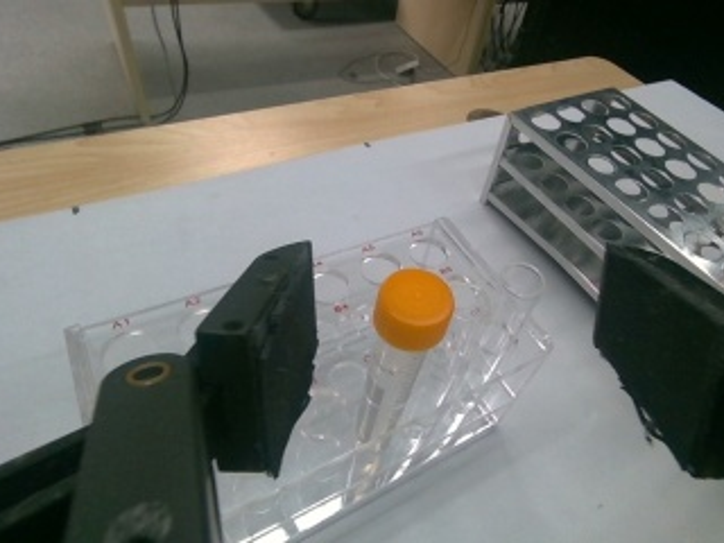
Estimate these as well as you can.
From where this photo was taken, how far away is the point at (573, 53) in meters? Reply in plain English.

Relative to the camera, the point at (573, 53) sits at a depth of 1.249 metres.

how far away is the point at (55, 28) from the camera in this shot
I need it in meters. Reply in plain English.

The depth at the point at (55, 28) is 1.916 metres.

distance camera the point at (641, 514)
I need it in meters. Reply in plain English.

The range from the camera to the point at (641, 514) is 0.213 metres.

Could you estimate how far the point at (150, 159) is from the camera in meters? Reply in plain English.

From where the picture was taken, the point at (150, 159) is about 0.380 metres away.

